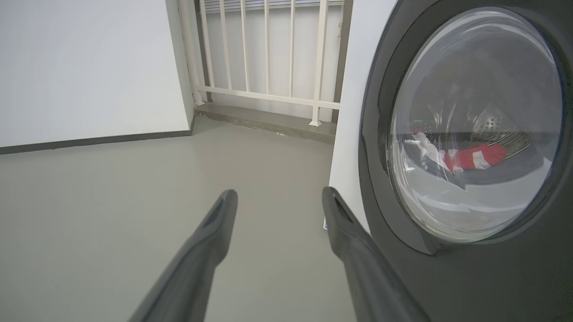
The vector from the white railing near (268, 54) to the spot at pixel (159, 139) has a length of 89.1 cm.
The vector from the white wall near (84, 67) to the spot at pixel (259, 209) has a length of 128.3 cm.
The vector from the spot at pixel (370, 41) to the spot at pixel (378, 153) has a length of 23.5 cm.
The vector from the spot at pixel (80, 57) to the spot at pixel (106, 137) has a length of 48.4 cm.
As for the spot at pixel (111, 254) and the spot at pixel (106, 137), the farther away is the spot at pixel (106, 137).
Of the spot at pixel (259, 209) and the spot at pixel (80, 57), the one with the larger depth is the spot at pixel (80, 57).
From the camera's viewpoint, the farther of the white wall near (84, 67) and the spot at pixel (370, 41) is the white wall near (84, 67).
